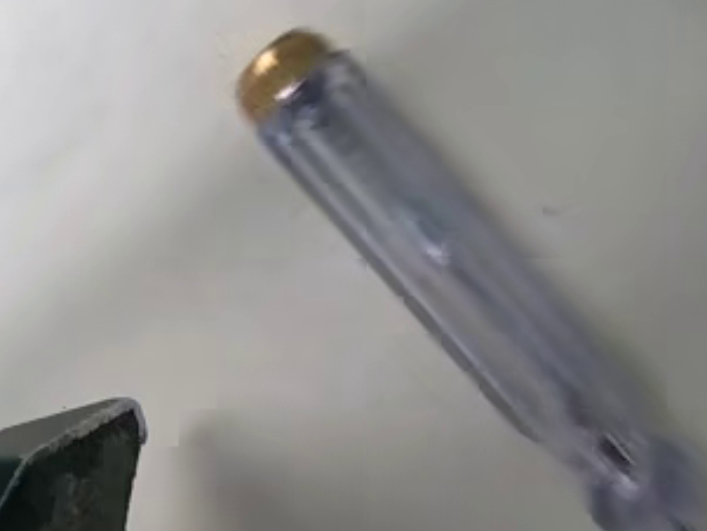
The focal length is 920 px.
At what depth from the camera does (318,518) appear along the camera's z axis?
0.371 ft

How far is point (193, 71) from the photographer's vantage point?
0.123 m

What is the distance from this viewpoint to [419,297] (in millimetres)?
115

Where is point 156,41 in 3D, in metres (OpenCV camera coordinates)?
(-0.026, -0.029, 0.123)

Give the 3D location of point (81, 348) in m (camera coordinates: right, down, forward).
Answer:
(-0.035, 0.011, 0.118)

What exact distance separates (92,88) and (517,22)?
5.6 centimetres

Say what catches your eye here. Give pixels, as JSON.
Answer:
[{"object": "clear-handled screwdriver", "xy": [440, 276]}]

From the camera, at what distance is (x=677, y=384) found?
0.369 feet

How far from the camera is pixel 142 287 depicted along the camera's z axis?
11.9 cm

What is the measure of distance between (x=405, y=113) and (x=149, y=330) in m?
0.043

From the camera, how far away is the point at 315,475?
0.114 m

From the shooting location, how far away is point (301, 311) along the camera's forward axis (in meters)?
0.118

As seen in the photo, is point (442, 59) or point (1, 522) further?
point (442, 59)

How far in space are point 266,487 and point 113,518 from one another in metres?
0.026

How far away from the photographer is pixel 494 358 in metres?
0.114

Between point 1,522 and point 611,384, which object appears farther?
point 611,384

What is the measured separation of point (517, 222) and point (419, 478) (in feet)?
0.114
